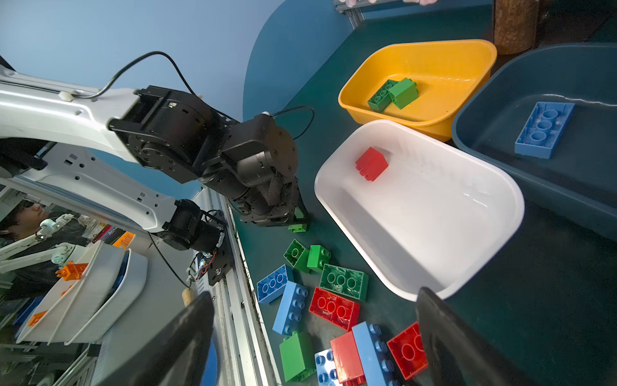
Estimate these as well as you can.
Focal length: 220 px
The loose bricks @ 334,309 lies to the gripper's right.
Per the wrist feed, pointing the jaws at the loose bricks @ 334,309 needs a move down.
